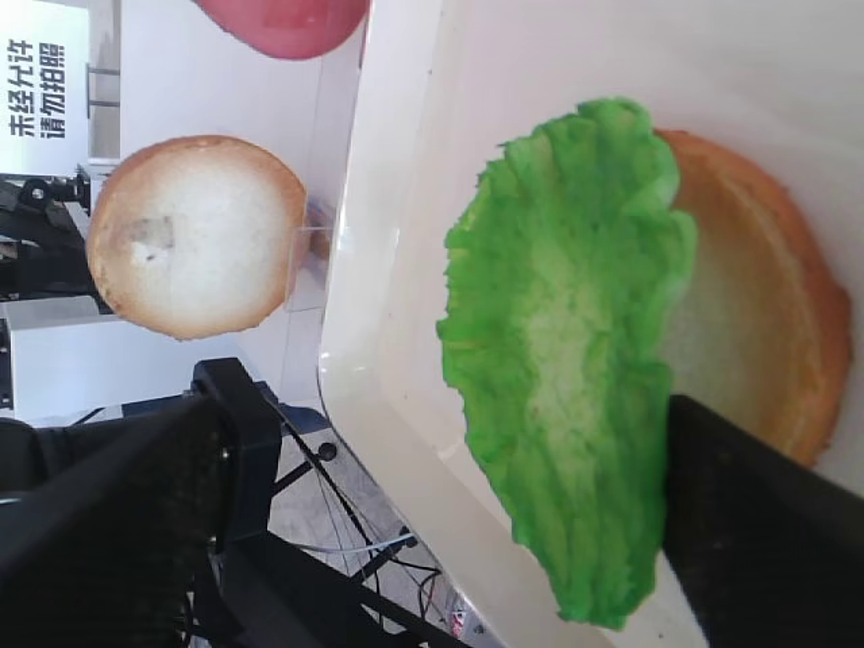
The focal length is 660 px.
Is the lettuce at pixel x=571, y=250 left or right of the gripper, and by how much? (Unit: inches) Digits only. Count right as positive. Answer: 1.0
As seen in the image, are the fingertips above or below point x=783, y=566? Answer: above
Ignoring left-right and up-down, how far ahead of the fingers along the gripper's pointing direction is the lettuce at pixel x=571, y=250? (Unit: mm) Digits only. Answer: 11
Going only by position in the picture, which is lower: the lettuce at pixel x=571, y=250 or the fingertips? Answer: the fingertips
